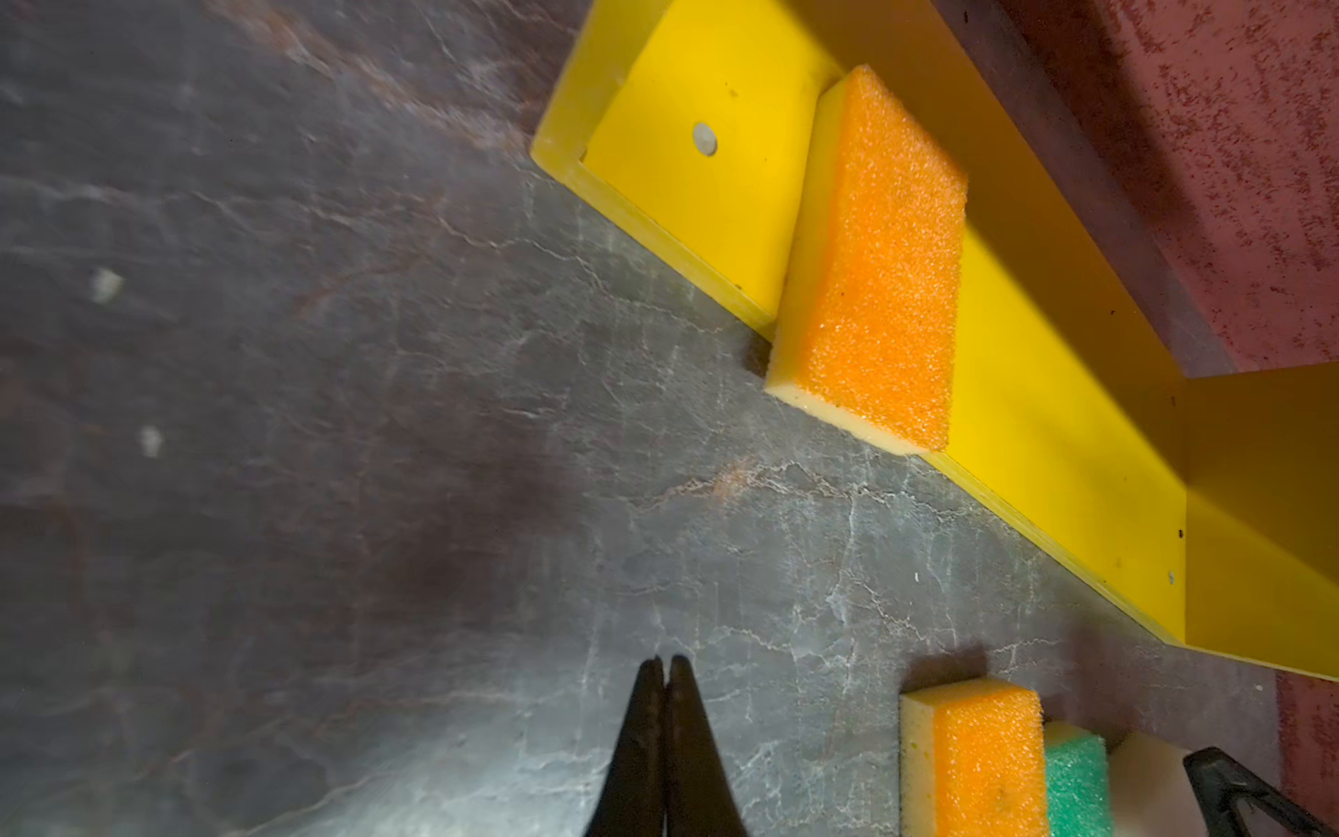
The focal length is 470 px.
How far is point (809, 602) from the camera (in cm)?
17.4
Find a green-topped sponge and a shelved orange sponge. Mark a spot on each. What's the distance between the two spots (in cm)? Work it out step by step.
Green-topped sponge: pixel (1076, 751), depth ≈ 22.6 cm
Shelved orange sponge: pixel (862, 347), depth ≈ 15.4 cm
Offset in the image plane ≈ 21.7 cm
Depth offset = 22.6 − 15.4 = 7.2 cm
Straight-line distance = √(offset in the image plane² + depth offset²) = √(21.7² + 7.2²) = 22.9 cm
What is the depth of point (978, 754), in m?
0.185
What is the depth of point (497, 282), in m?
0.128
